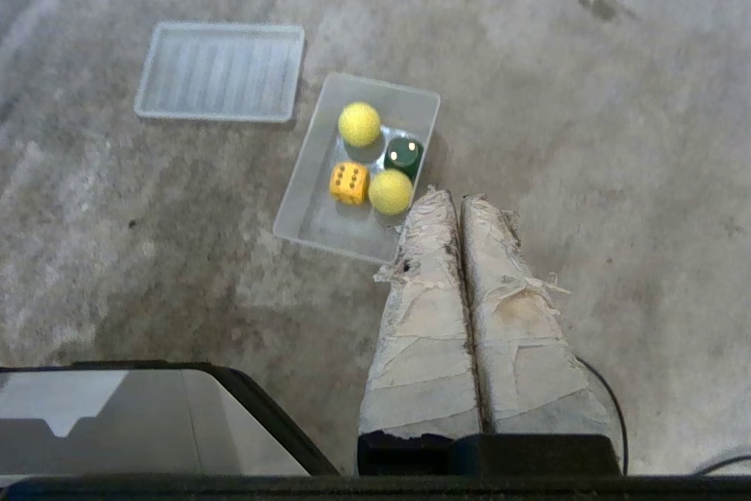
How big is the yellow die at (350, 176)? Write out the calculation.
True span: about 6.0 cm
Edges: (345, 202), (353, 162)
Apparent span = sqrt((353 - 345)^2 + (202 - 162)^2) = 41 px
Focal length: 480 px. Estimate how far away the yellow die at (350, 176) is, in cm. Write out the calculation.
Depth = focal length * true span / apparent span = 480 * 6.0 / 41 = 70.2 cm
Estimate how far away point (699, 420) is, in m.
0.64
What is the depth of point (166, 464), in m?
0.42
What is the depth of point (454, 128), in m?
0.77
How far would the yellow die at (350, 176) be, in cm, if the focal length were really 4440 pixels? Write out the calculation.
Depth = focal length * true span / apparent span = 4440 * 6.0 / 41 = 649.8 cm
